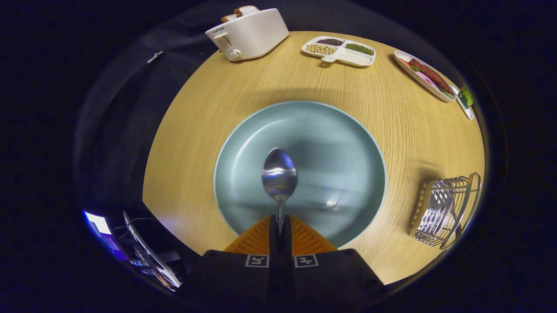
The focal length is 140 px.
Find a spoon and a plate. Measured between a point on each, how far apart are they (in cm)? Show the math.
Spoon: at (279, 174), depth ~ 14.9 cm
Plate: at (329, 144), depth ~ 16.3 cm
Offset across the image ~ 7.1 cm
Depth offset = 16.3 - 14.9 = 1.4 cm
Total distance = sqrt(offset across the image**2 + depth offset**2) = sqrt(7.1**2 + 1.4**2) = 7.2 cm
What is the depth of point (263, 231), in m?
0.11
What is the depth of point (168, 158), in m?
0.25
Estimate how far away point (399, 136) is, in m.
0.14
